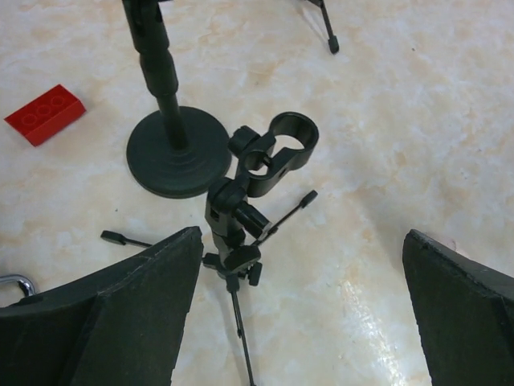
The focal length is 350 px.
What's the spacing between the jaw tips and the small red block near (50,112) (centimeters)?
34.5 cm

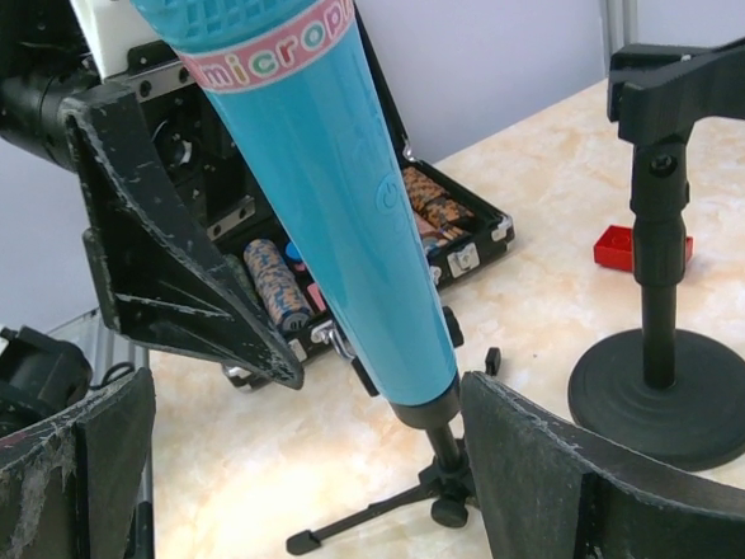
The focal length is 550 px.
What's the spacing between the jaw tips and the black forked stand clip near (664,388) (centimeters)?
29.6 cm

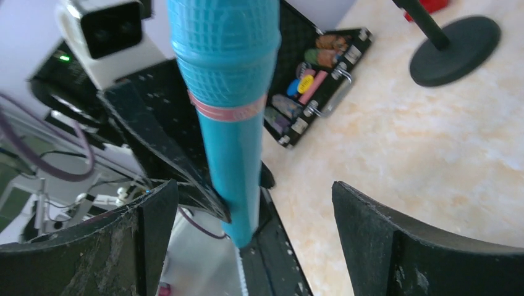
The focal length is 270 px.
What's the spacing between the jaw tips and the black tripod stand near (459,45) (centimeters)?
37.1 cm

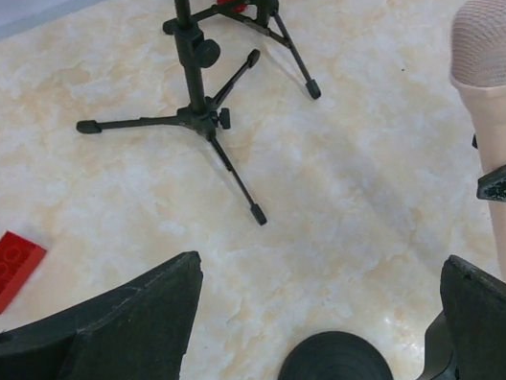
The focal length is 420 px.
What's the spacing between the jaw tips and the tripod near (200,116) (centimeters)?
30.2 cm

